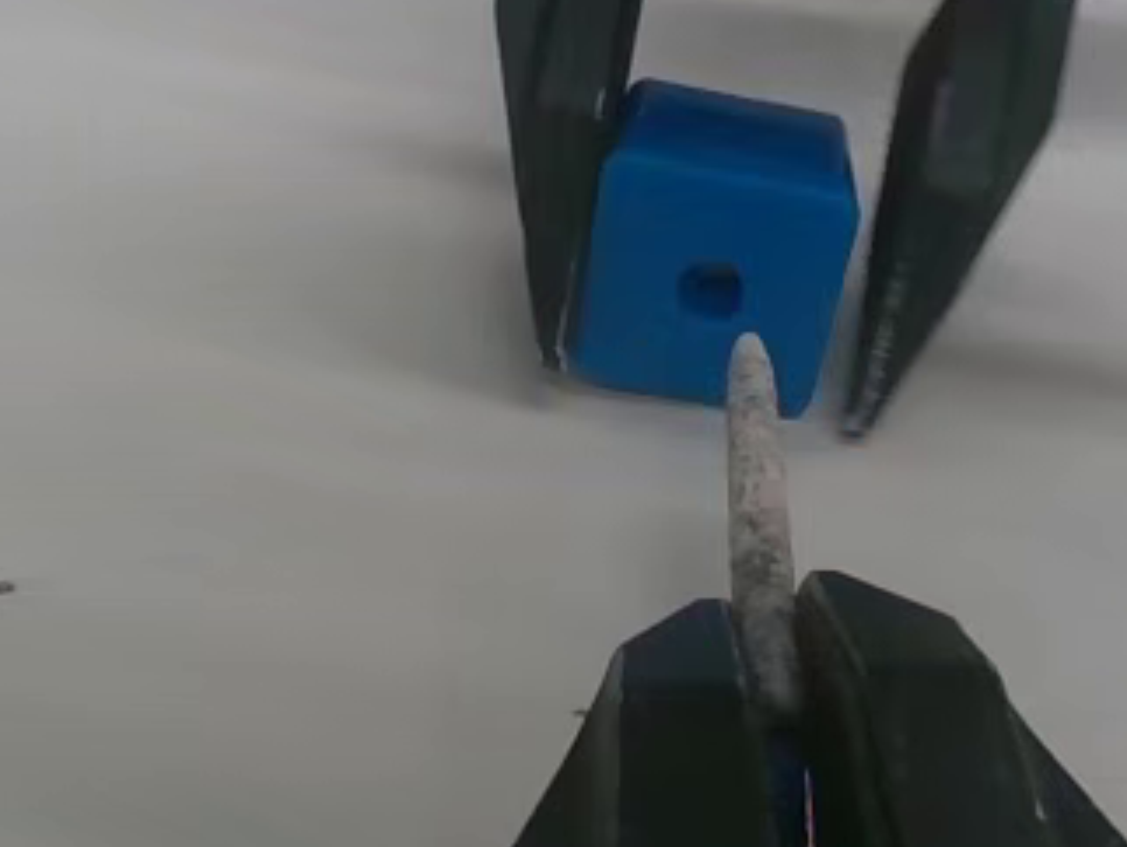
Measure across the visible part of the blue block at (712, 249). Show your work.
Physical span ≈ 2.9 cm
Endpoints: (591, 226), (846, 275)
Span in pixels = √((846 - 591)² + (275 - 226)²) = 260 px
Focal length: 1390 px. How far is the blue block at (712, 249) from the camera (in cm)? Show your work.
Distance from the camera = focal length × physical span / span in pixels = 1390 × 2.9 / 260 = 15.5 cm
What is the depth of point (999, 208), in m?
0.16
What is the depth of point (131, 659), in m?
0.12
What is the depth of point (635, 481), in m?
0.15
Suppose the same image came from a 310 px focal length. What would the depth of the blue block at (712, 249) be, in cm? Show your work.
Distance from the camera = focal length × physical span / span in pixels = 310 × 2.9 / 260 = 3.5 cm
